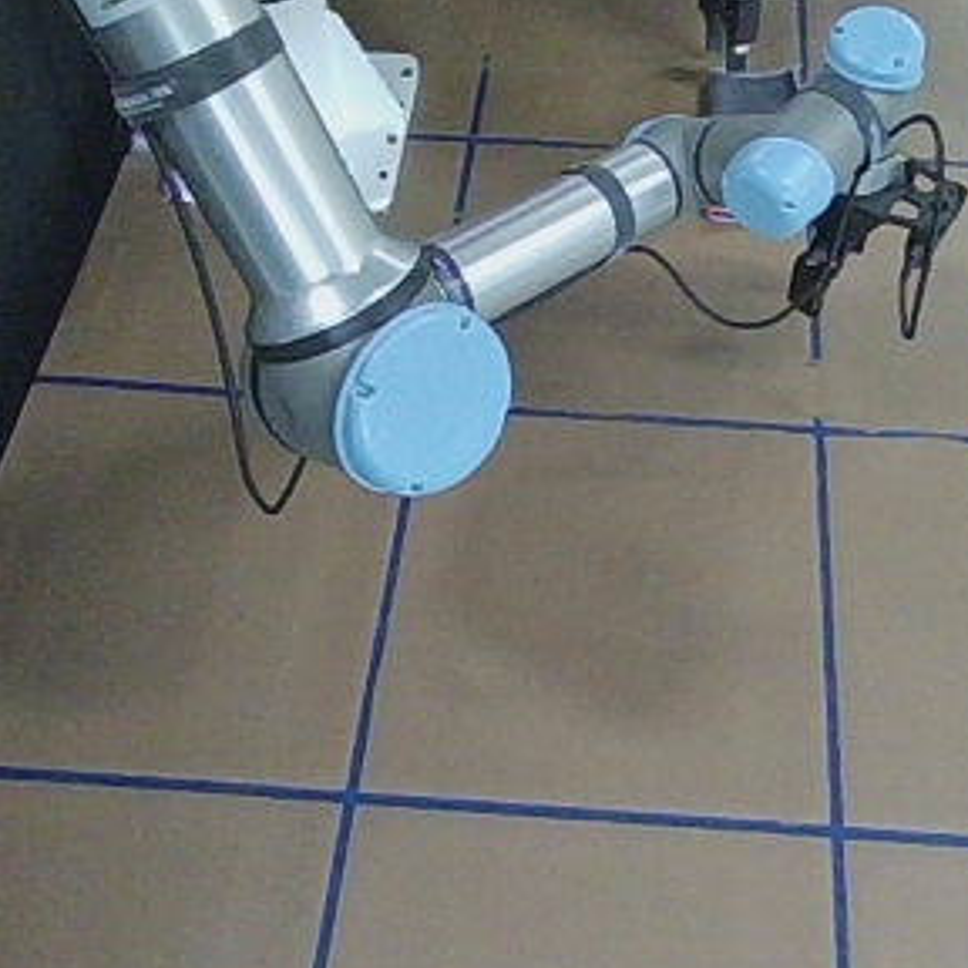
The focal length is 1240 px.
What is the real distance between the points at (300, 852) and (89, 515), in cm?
40.0
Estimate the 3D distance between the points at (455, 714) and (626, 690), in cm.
14.9
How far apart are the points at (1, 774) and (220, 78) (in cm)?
67.5
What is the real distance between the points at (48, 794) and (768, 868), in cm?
59.2
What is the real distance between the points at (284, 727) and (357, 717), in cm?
6.3
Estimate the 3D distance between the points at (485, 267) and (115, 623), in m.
0.49
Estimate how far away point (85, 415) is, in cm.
124.0
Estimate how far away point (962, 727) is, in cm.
105.6
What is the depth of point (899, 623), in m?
1.12
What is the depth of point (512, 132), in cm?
148.7
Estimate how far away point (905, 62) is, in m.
0.94
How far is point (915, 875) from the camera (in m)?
0.98
